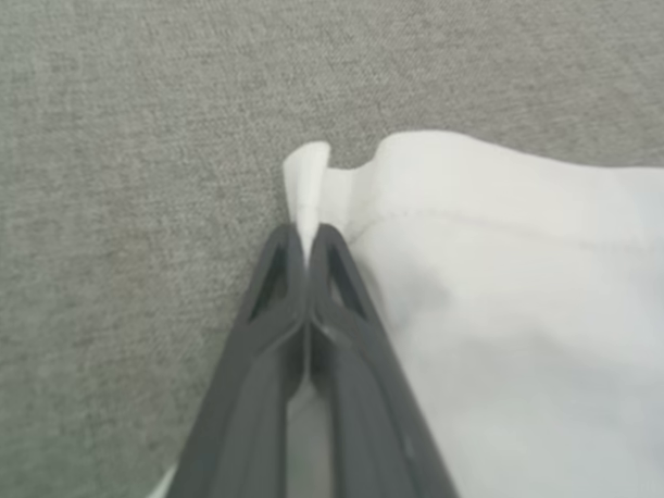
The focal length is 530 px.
Work out how far the spot at pixel <111, 148> is from the camera's viewpoint.

Looking through the camera, the spot at pixel <111, 148> is about 85 mm away.

How far does the camera sit from the spot at pixel <201, 86>?

Relative to the camera, the spot at pixel <201, 86> sits at a depth of 97 mm.

What depth would a depth sensor at the camera report for the spot at pixel <151, 218>?

The distance between the lens and the spot at pixel <151, 218> is 82 mm.

For this image, determine the depth of the spot at pixel <145, 162>.

The estimated depth of the spot at pixel <145, 162> from the camera is 86 mm.

